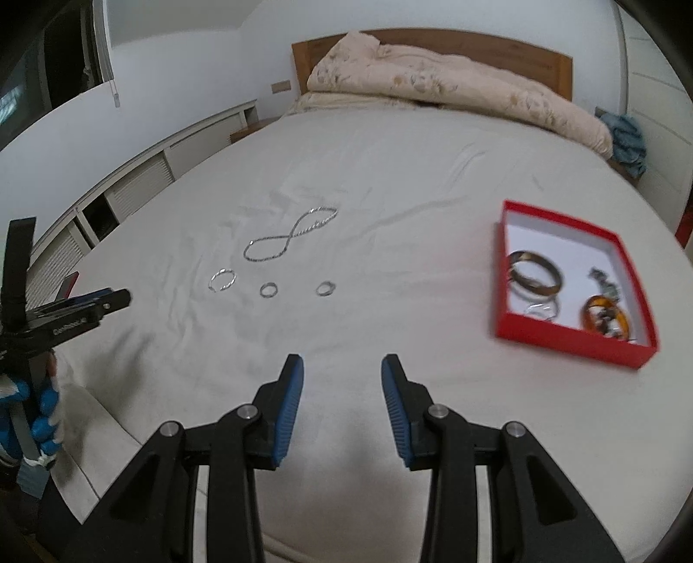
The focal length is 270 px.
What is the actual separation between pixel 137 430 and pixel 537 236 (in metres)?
0.541

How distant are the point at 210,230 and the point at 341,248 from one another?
25.4cm

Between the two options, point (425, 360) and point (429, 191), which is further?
point (429, 191)

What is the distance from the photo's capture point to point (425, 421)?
0.249 feet

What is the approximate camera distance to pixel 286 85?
1530mm

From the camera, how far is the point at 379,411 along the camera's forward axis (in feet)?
0.617

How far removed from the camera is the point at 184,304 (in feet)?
0.982

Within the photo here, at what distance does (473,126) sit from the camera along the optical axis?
76.8 cm

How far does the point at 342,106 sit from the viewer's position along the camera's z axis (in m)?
1.161

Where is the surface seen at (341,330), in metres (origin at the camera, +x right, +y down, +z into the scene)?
(-0.002, 0.035, 0.245)

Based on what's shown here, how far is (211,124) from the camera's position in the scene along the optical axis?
54.81 inches

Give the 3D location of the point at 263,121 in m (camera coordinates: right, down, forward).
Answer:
(-0.617, -1.311, 1.688)

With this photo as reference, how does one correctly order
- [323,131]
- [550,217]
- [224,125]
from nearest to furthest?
1. [550,217]
2. [323,131]
3. [224,125]

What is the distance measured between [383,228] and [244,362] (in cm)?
23.9

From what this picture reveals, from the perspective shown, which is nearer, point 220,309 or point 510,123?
point 220,309

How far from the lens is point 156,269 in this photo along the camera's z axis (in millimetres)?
368

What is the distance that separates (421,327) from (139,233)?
0.644 m
